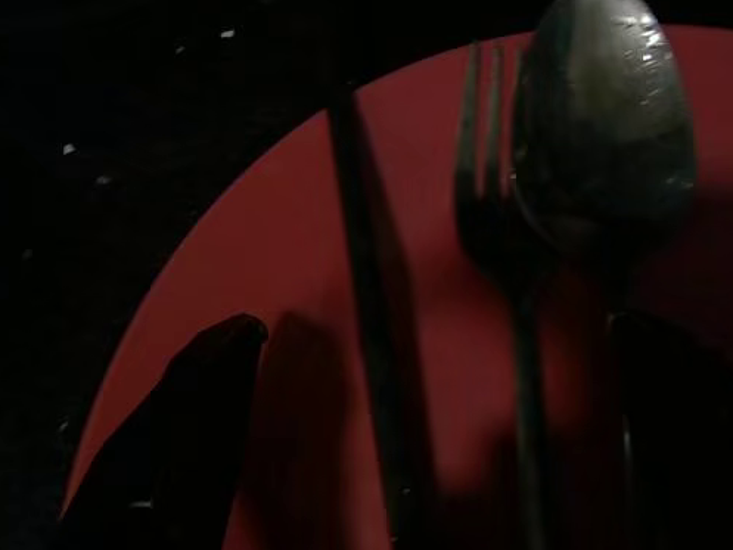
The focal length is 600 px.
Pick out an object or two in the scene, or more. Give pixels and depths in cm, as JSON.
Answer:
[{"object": "fork", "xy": [491, 236], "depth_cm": 10.6}]

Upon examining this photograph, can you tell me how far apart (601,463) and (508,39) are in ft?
0.28

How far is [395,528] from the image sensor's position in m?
0.10

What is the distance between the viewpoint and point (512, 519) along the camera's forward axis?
102 mm

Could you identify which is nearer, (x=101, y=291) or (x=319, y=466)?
(x=319, y=466)

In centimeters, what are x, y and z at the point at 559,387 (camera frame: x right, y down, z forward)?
(3.2, 1.9, 10.0)

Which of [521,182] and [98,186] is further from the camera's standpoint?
[98,186]

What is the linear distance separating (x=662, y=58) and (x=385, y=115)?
0.06m

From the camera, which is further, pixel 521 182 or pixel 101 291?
pixel 101 291

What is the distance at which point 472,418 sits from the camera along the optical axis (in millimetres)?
107

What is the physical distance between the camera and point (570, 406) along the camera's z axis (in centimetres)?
9.9

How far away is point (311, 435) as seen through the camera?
0.333 feet

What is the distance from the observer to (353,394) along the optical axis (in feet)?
0.35

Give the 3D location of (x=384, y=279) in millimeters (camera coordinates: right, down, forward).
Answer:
(3, 1, 109)

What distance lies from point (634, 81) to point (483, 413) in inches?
2.50

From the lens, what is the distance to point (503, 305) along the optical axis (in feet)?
0.35

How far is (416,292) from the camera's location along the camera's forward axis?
0.11 metres

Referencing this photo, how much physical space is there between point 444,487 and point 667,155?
67 mm
